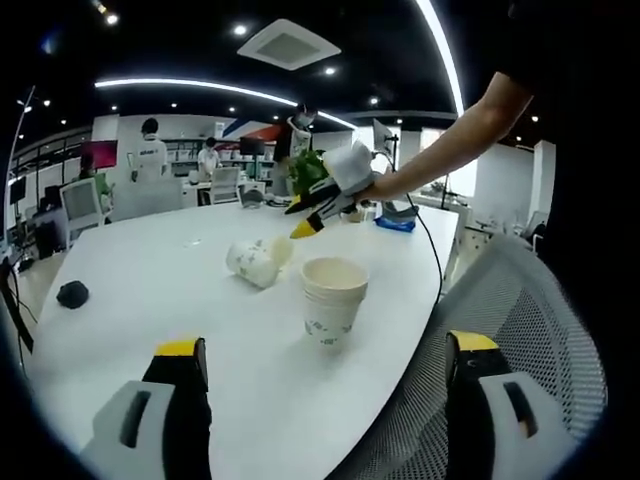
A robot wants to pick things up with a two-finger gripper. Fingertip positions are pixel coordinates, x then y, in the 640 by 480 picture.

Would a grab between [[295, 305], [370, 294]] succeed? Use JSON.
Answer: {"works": true}

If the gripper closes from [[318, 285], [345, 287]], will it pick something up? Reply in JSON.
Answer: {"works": false, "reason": "too_narrow"}

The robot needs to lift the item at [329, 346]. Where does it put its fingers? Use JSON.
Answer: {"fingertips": [[291, 289], [373, 298]]}

